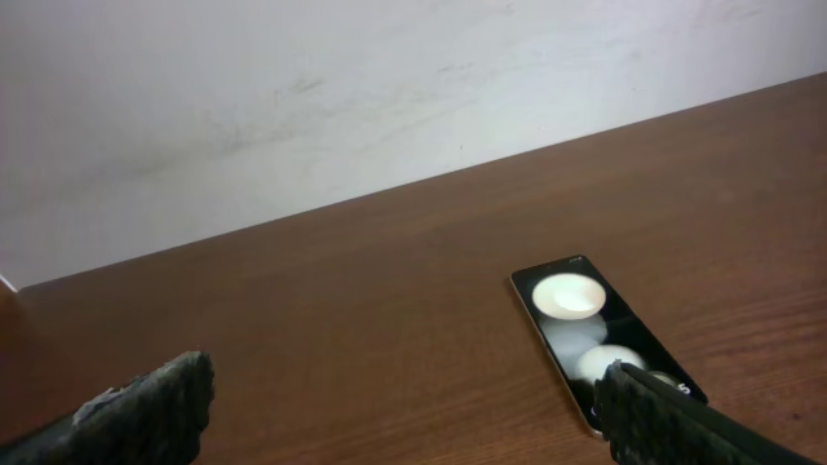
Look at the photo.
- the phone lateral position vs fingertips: 132 mm to the right.
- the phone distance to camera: 309 mm.
